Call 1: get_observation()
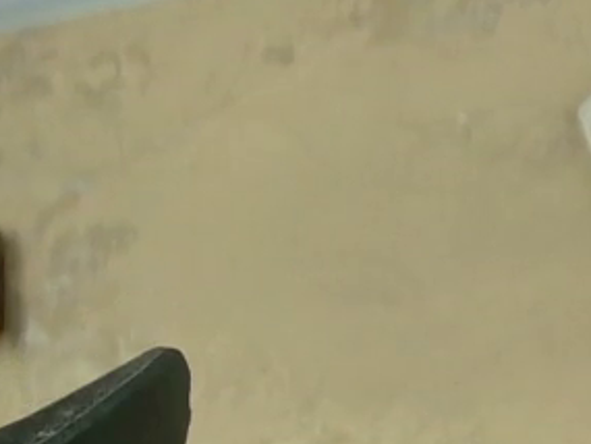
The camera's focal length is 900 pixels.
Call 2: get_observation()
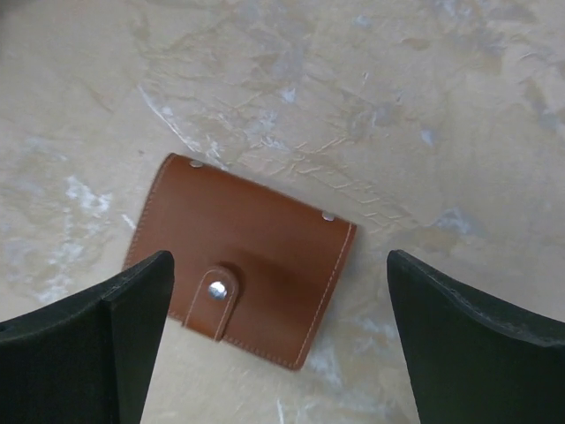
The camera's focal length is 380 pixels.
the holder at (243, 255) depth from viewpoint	7.3 inches
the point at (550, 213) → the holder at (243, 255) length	6.1 inches
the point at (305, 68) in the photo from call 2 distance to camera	8.0 inches
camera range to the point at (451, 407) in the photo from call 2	3.6 inches
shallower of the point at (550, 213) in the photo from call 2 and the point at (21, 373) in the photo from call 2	The point at (21, 373) in the photo from call 2
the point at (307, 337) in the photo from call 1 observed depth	20.8 inches
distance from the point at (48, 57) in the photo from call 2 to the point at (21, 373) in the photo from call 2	8.2 inches
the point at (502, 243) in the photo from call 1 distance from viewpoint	20.2 inches
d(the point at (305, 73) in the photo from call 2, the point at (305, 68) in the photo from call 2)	0.1 inches
